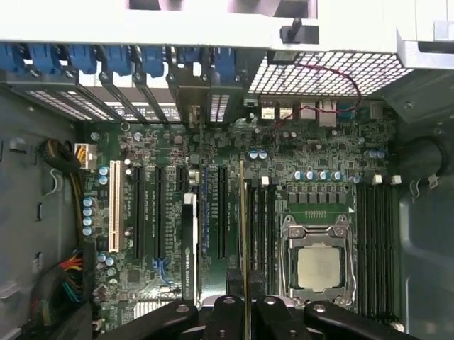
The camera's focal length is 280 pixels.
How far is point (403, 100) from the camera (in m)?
0.232
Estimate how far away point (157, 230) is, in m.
0.275
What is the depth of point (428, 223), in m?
0.262
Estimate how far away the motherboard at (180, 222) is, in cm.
27.9
